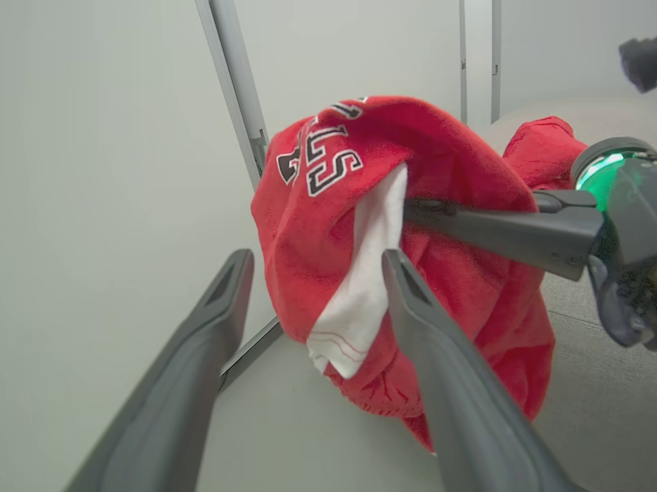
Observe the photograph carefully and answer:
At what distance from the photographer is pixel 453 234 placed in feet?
0.493

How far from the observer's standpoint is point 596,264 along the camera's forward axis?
12.2cm

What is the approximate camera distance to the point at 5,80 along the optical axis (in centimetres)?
38.3

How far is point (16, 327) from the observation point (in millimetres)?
442

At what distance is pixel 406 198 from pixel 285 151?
0.212 feet

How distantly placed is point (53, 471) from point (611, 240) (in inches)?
29.78

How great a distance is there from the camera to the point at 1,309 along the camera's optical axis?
42.6cm

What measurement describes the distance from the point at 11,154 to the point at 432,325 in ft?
1.822

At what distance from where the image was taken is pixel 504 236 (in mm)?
136

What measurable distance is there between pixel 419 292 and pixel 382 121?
0.256ft

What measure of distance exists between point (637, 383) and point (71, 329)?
0.695 m

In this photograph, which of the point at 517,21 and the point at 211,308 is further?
the point at 517,21

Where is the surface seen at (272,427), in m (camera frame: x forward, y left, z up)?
(0.661, 0.110, -0.357)

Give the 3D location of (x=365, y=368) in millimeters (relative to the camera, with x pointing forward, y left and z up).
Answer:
(158, -18, -57)

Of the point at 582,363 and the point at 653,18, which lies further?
the point at 653,18

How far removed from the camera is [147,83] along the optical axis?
506 mm

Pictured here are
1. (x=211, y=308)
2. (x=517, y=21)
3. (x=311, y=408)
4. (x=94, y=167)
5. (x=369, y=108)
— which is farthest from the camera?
(x=517, y=21)

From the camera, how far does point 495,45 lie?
125.9 centimetres

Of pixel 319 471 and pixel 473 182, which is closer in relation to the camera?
pixel 473 182

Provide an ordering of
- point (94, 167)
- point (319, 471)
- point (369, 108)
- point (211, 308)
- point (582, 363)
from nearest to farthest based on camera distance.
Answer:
point (211, 308) → point (369, 108) → point (582, 363) → point (94, 167) → point (319, 471)

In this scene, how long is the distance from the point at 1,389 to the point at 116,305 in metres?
0.176

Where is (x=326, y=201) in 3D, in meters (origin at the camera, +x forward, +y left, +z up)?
(0.129, 0.001, 0.017)

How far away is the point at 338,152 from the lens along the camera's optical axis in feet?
0.426
